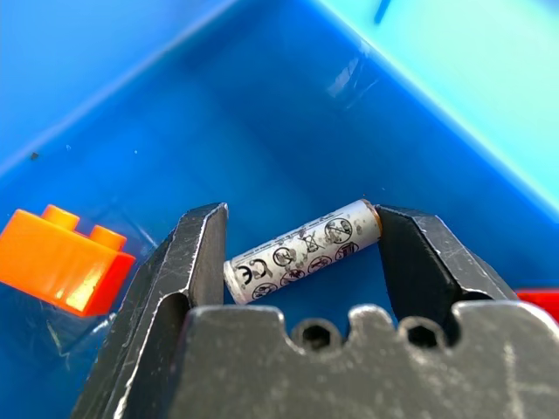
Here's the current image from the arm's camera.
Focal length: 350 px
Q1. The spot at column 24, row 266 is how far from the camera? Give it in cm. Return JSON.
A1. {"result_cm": 8.8}

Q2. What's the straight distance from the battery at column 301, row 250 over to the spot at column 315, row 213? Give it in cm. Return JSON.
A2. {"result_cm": 1.5}

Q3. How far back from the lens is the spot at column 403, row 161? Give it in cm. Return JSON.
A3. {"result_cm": 11.5}

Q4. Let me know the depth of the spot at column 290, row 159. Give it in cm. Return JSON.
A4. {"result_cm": 11.8}

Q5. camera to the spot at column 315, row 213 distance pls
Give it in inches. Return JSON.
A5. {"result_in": 4.4}

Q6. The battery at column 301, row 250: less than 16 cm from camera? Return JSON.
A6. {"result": true}

